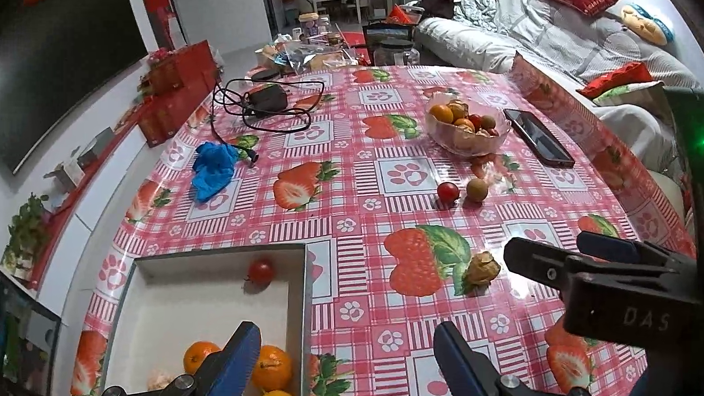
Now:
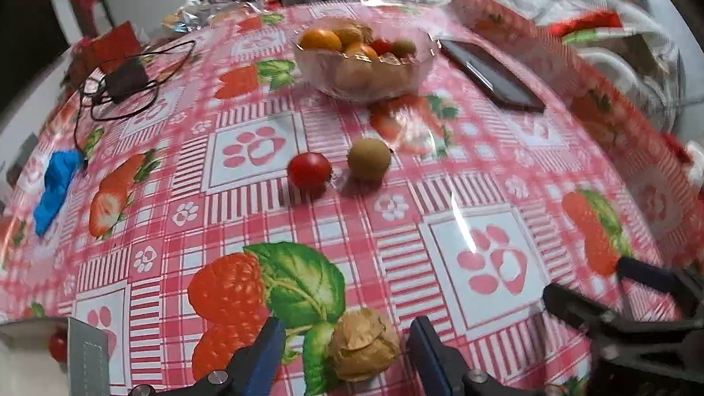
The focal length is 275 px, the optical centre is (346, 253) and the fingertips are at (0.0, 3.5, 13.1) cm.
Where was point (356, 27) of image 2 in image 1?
[460, 105]
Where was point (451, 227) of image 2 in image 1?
[516, 227]
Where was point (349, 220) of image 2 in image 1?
[468, 219]
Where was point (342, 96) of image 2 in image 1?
[455, 152]
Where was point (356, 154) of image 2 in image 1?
[474, 188]
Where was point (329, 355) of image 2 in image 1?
[466, 274]
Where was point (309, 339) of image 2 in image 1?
[455, 269]
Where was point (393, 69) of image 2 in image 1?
[486, 139]
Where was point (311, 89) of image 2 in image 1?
[433, 143]
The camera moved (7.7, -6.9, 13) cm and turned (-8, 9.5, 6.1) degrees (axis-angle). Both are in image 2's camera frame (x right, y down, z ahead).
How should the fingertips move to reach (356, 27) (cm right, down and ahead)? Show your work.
In image 1: (460, 105)
Lens distortion: too large to triangulate
Depth: about 18.7 cm
Right of the camera: about 0.9 cm
Down from the camera: about -20.6 cm
From the fingertips = (right, down, depth) - fingertips = (0.9, -20.6, 18.7) - (0.0, 3.5, 13.1) = (0.9, -24.1, 5.6) cm
Would the fingertips close on that exact spot? no
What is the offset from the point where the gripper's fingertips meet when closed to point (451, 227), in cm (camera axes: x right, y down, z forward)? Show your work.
In image 1: (516, 227)
Lens distortion: too large to triangulate
Depth: about 14.8 cm
Right of the camera: about 6.0 cm
Down from the camera: about -1.5 cm
From the fingertips = (right, down, depth) - fingertips = (6.0, -1.5, 14.8) - (0.0, 3.5, 13.1) = (6.0, -5.0, 1.7) cm
Would the fingertips close on that exact spot? no
